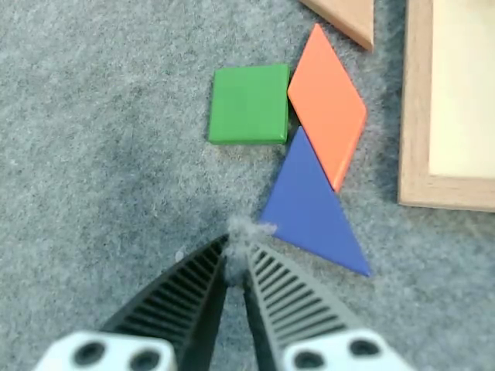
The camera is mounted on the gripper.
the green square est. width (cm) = 3.7
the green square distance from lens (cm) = 15.6
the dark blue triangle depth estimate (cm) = 13.8
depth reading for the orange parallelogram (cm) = 14.2
